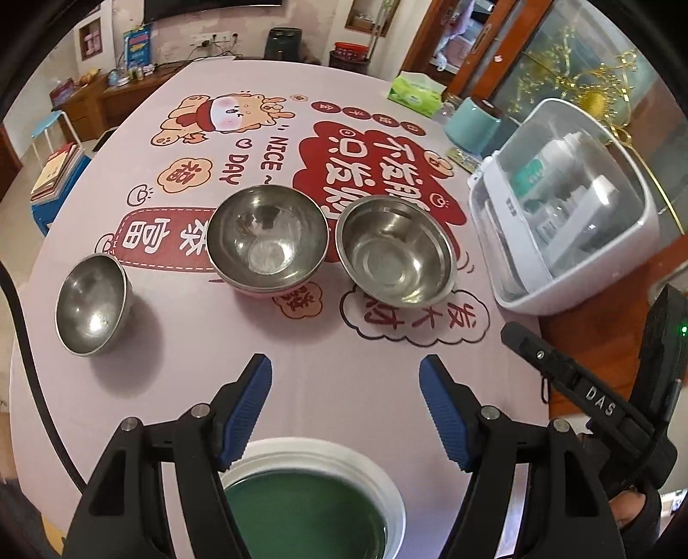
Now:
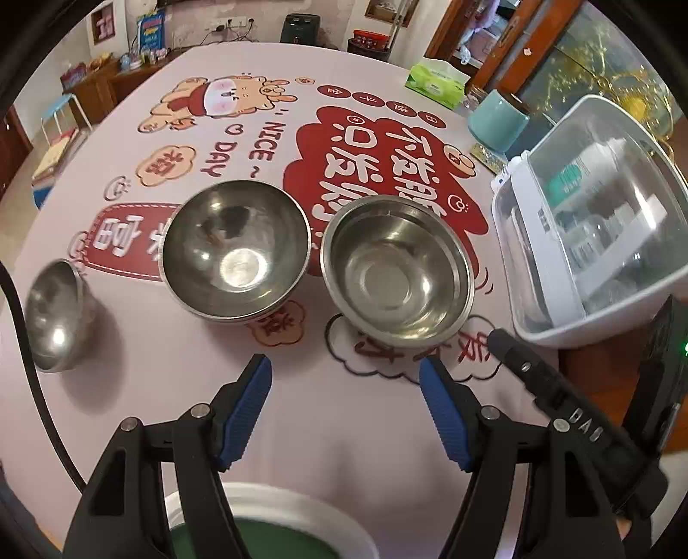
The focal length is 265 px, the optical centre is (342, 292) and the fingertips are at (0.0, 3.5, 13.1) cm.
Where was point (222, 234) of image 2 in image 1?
[255, 229]
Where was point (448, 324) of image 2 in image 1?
[437, 292]
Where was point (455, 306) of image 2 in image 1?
[441, 281]
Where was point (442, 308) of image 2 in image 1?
[431, 284]
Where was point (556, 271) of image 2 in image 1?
[524, 248]
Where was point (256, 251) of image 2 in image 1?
[282, 242]
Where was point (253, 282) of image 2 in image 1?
[280, 266]
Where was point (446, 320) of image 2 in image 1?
[435, 292]
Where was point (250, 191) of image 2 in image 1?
[276, 194]
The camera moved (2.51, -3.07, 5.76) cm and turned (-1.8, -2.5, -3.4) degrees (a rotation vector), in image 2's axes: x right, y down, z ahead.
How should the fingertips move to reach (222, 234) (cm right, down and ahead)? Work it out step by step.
Same point in image 1: (255, 229)
Lens distortion: too large to triangulate
Depth ≈ 20.6 cm
Right of the camera ≈ -10.2 cm
Down from the camera ≈ -4.9 cm
Offset = (right, down, depth) - fingertips = (-10.2, -4.9, 20.6) - (0.0, 3.5, 13.1) = (-10.2, -8.4, 7.5) cm
Would the fingertips close on that exact spot? no
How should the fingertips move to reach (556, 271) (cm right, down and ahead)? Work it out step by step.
Same point in image 1: (524, 248)
Lens distortion: too large to triangulate
Depth ≈ 21.6 cm
Right of the camera ≈ 23.0 cm
Down from the camera ≈ -2.2 cm
Offset = (right, down, depth) - fingertips = (23.0, -2.2, 21.6) - (0.0, 3.5, 13.1) = (23.0, -5.7, 8.5) cm
Would the fingertips close on that exact spot? no
